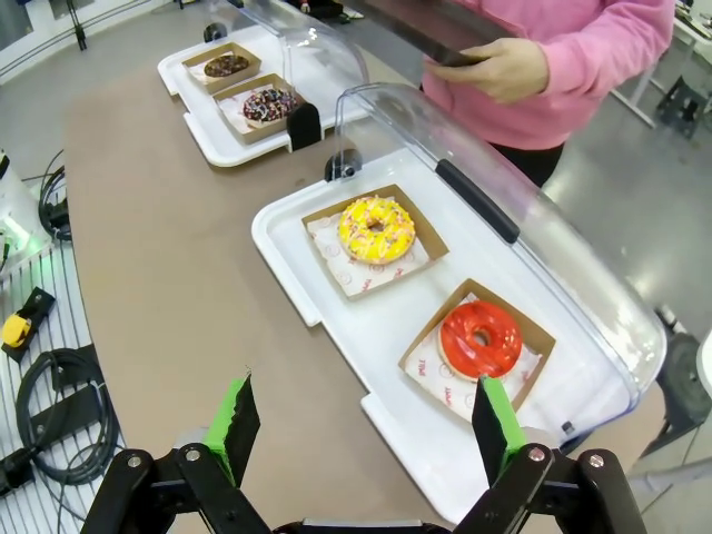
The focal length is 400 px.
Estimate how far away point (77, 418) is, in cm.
50.1
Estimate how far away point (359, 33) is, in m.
2.60
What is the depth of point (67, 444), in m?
0.48
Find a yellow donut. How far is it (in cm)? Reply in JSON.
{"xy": [376, 230], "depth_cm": 52.7}
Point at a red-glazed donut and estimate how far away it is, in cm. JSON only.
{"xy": [481, 336], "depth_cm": 43.8}
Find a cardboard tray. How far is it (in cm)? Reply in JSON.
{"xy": [216, 83], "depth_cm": 68.1}
